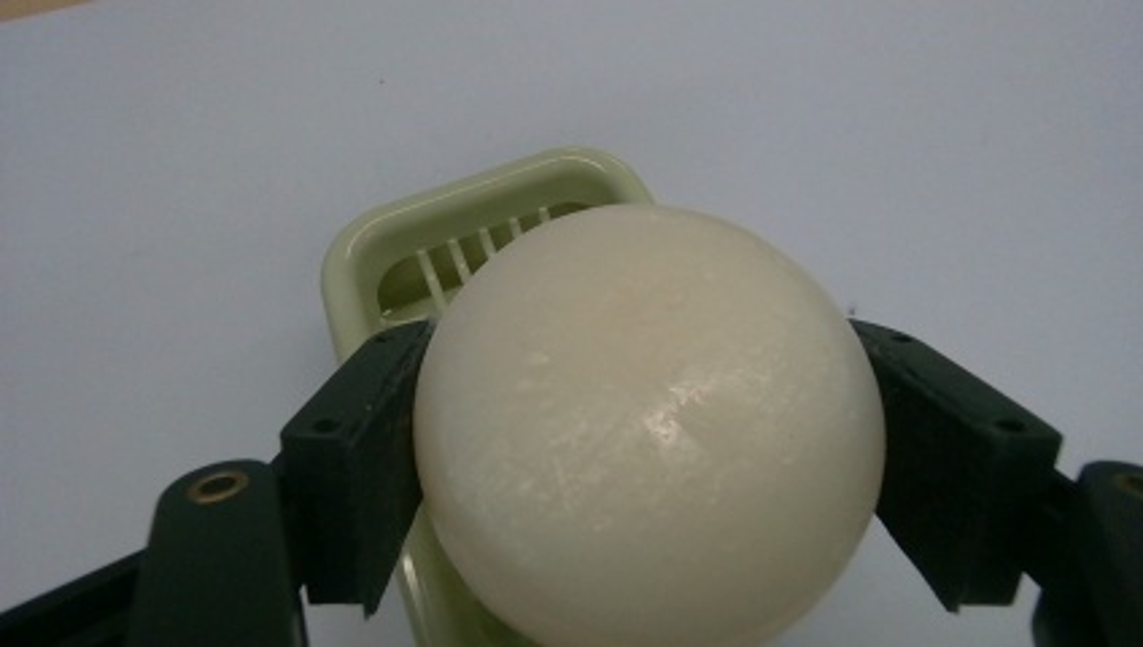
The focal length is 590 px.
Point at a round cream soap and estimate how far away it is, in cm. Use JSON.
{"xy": [648, 424], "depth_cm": 6.8}
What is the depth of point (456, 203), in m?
0.152
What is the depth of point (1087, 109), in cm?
20.5
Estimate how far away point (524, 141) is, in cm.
20.2
